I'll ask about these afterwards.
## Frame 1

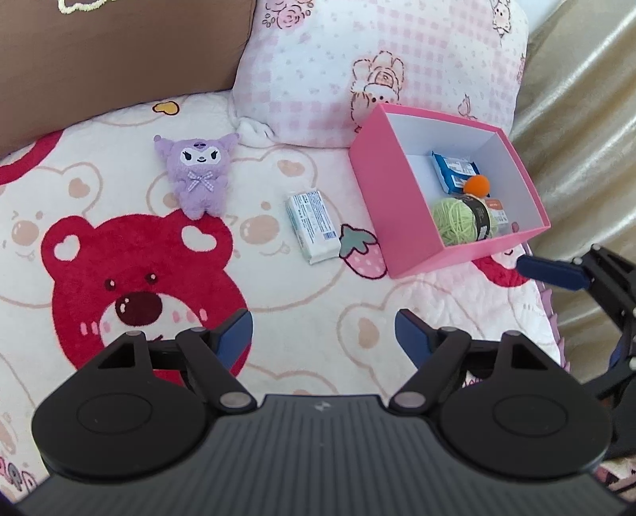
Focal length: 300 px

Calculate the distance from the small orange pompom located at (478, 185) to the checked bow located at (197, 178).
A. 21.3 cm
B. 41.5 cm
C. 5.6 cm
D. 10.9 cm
B
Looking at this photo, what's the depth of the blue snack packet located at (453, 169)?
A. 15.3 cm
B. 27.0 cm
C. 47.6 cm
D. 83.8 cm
C
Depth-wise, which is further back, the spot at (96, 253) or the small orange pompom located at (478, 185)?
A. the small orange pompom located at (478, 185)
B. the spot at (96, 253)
A
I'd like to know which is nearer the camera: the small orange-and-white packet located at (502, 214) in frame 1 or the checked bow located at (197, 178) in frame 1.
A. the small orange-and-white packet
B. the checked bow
B
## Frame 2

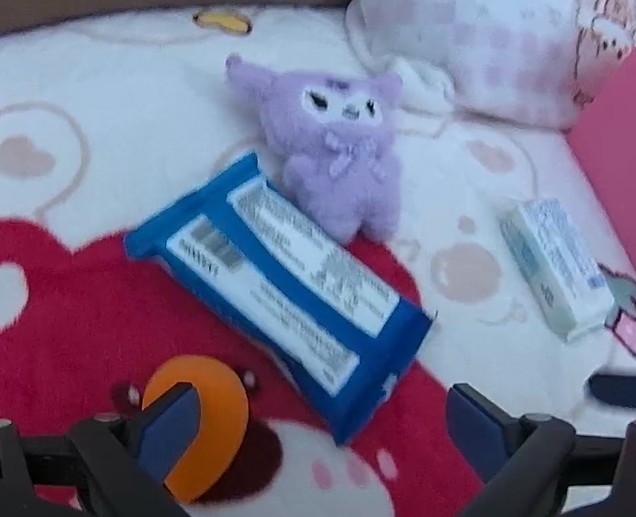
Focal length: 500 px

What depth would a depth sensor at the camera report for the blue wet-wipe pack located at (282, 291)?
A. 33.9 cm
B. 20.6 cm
B
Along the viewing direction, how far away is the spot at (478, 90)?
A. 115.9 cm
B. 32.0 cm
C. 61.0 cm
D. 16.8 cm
B
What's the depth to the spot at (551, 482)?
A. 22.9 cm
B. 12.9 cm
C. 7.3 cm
C
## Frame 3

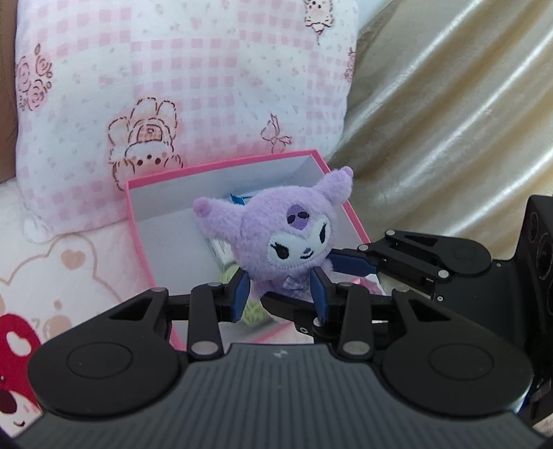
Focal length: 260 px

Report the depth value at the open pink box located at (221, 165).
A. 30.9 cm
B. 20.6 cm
A
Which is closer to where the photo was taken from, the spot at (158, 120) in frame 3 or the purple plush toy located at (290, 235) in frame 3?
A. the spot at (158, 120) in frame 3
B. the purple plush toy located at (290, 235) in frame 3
B
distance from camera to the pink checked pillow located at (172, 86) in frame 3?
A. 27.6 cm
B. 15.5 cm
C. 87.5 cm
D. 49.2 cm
A
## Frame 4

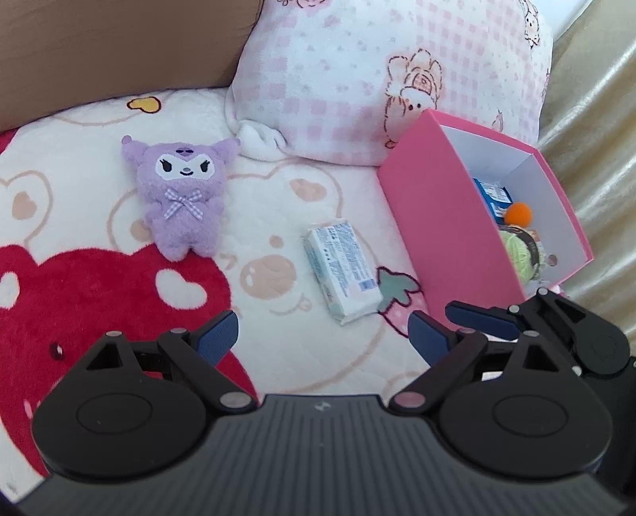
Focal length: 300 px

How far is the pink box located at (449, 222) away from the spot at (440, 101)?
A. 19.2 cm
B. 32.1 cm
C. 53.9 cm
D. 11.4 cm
A
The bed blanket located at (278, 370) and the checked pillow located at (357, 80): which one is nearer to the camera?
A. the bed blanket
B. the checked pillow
A
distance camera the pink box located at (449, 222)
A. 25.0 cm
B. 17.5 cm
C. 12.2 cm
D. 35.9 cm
A
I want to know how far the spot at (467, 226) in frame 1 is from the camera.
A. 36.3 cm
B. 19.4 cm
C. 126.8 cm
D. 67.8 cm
A
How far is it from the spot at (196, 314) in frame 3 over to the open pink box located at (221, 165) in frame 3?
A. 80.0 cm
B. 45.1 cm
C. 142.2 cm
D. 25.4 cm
D
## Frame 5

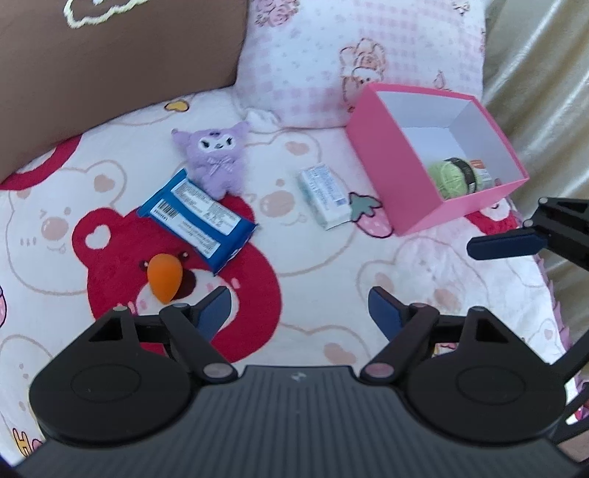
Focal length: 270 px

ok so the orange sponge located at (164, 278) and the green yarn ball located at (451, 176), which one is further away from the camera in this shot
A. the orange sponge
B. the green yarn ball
B
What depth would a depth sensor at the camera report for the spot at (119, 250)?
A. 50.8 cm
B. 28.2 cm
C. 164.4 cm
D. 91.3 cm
B
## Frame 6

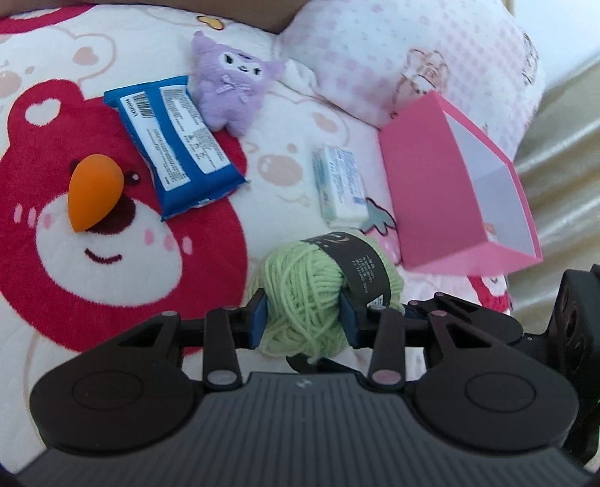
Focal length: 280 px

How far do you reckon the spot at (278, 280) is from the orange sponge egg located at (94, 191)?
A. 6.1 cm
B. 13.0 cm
B
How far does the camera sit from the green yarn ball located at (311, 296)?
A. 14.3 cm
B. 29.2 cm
A
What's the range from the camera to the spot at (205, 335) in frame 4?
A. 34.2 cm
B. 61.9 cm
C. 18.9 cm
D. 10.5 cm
D
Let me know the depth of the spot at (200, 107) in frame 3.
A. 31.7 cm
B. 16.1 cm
A
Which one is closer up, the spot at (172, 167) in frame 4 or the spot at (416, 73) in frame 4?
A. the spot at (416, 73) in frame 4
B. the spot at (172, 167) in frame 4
B
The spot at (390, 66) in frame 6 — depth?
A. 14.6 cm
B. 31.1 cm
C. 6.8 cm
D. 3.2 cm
B
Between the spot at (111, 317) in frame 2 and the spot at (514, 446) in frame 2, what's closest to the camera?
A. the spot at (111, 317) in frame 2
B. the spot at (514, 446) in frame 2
B
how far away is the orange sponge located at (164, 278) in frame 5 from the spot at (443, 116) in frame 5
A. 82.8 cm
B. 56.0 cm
B
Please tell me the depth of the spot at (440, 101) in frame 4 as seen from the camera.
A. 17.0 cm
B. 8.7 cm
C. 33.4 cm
C
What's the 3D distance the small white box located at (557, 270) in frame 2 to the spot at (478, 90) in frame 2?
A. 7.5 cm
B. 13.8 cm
B
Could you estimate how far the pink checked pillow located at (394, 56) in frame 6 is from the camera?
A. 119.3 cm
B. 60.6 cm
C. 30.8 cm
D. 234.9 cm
C
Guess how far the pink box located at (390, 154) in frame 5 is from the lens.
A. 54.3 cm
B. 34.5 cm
B
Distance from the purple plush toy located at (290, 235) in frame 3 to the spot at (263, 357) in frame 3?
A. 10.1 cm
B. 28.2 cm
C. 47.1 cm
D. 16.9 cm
A
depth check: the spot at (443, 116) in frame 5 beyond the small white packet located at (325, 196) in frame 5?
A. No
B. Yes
B
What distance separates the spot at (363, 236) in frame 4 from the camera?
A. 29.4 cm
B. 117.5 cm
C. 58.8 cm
A
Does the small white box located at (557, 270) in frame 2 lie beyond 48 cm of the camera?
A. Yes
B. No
B
